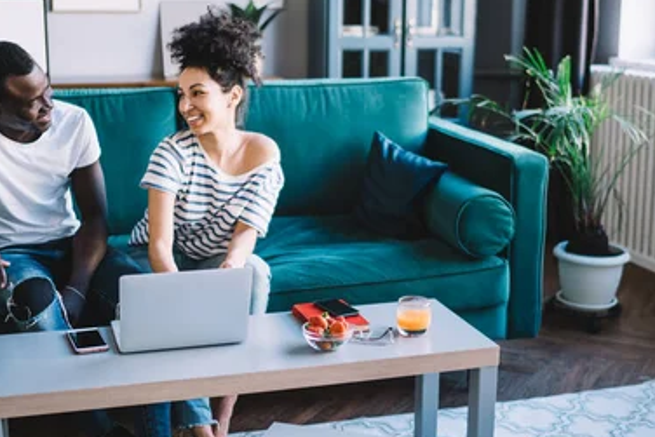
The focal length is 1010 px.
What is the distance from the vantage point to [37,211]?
99.6 inches

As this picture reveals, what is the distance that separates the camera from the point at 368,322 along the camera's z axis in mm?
2037

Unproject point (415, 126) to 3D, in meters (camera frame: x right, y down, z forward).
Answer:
(0.29, -0.31, 3.36)

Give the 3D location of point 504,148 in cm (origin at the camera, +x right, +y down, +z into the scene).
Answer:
(52, -21, 296)

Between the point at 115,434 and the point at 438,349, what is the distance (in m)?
0.84

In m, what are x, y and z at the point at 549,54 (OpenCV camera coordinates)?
(0.97, -0.71, 4.37)

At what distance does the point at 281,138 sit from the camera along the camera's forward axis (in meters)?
3.18

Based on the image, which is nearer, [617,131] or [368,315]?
[368,315]

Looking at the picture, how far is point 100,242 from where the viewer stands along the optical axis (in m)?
2.50

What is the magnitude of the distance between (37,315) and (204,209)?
0.45 meters

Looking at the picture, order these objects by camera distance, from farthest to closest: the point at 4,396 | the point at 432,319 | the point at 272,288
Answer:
the point at 272,288 → the point at 432,319 → the point at 4,396

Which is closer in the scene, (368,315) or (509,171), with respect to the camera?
(368,315)

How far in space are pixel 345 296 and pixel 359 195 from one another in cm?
63

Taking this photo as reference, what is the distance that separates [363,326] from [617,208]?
2.65m

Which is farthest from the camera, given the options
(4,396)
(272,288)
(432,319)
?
(272,288)

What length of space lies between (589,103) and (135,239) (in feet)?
5.68

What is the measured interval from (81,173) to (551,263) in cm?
237

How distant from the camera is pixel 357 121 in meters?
3.27

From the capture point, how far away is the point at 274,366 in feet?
5.94

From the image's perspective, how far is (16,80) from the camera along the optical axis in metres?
2.36

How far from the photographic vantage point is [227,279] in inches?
71.6

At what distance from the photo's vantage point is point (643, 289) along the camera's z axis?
388 cm

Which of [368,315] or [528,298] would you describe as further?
[528,298]
